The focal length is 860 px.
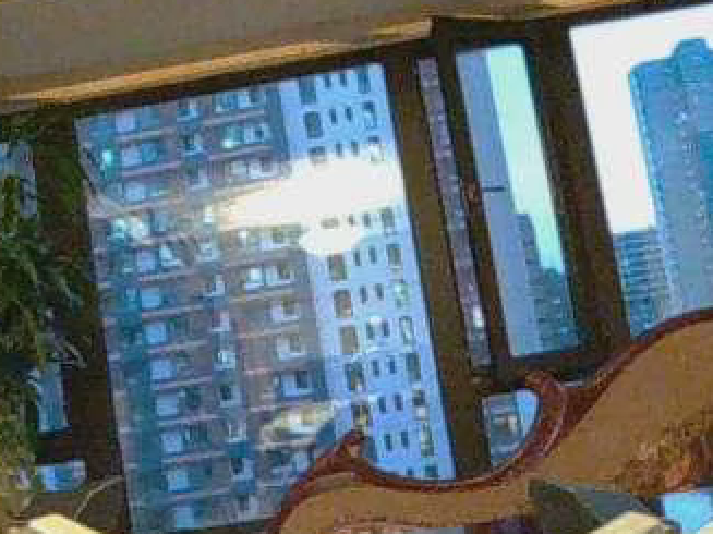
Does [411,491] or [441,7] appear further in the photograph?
[441,7]

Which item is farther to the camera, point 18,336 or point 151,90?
point 151,90

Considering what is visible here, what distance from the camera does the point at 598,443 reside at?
2.305 metres

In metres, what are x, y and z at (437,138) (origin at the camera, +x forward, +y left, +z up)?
(3.211, -0.290, 0.472)

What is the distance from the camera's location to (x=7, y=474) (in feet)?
6.971

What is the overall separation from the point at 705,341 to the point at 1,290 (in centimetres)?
185.4

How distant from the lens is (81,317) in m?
3.020

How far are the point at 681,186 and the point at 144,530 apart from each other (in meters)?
2.291

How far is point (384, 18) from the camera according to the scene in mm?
3104

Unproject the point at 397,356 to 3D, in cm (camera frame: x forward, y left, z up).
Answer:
(313.4, -14.5, -32.4)

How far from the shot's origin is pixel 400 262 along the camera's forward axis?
3164mm

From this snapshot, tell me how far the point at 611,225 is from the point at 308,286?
3.652ft

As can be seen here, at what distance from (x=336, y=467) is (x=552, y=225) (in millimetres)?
1335

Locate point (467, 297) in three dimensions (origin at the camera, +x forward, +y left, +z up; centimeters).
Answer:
(315.5, -39.6, -11.1)

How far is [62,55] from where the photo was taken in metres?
2.793

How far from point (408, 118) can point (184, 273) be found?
1003 mm

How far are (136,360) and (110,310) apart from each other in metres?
0.207

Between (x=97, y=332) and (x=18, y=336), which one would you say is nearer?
(x=18, y=336)

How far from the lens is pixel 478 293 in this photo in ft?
10.064

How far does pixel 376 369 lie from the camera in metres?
3.125

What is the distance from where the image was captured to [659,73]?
10.653ft
